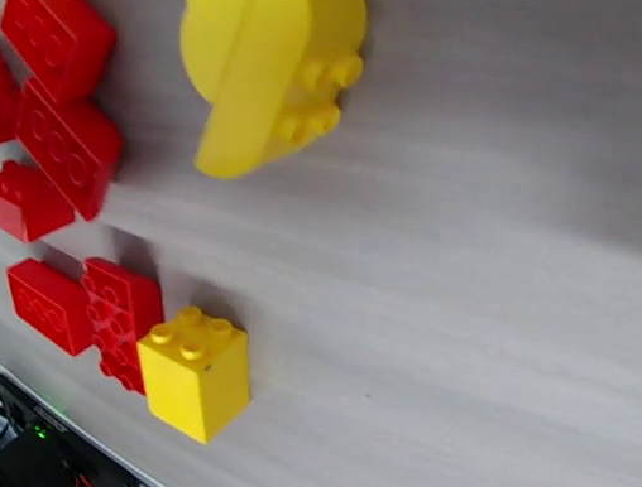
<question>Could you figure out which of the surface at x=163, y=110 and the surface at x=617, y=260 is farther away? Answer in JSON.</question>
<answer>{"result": "surface at x=163, y=110"}</answer>
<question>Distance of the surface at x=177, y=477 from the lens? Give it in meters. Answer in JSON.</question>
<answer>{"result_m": 0.288}</answer>
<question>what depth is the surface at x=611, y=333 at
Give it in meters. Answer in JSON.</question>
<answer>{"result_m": 0.132}</answer>
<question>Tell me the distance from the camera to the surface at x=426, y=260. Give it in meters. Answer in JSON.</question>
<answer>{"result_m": 0.156}</answer>
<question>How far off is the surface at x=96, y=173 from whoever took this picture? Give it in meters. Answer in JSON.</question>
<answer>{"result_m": 0.188}</answer>
